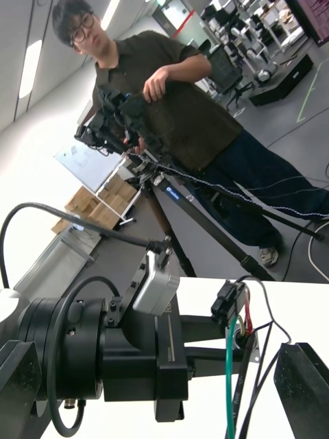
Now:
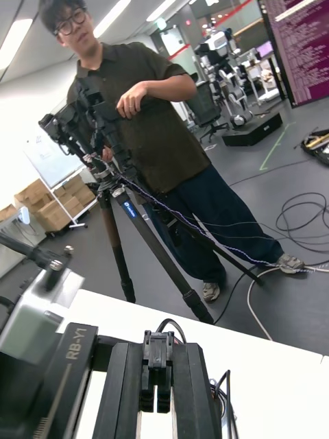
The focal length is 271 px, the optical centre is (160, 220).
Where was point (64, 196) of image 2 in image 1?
[108, 197]
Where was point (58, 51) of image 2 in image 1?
[72, 61]
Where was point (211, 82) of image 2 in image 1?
[225, 44]
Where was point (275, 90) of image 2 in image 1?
[299, 29]
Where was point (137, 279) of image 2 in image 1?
[194, 259]
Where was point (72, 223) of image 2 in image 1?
[122, 220]
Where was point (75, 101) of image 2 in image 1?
[102, 107]
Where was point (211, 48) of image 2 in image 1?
[217, 8]
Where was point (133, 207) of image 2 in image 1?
[175, 190]
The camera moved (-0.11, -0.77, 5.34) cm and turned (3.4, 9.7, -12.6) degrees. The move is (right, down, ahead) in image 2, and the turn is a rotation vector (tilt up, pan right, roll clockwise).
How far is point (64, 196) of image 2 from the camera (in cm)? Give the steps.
In image 1: (108, 197)
Lens distortion: small
Corrected for the turn = (108, 197) rotated by (-3.4, -9.7, 12.6) degrees = (64, 196)
Disparity in x = 64 - 64 = 0 px, too small to triangulate
Estimated depth ≈ 476.1 cm
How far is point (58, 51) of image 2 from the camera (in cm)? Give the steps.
In image 1: (72, 61)
Lens distortion: small
Corrected for the turn = (72, 61) rotated by (-3.4, -9.7, 12.6) degrees = (60, 53)
Disparity in x = 60 - 58 = 2 px, too small to triangulate
Estimated depth ≈ 493.8 cm
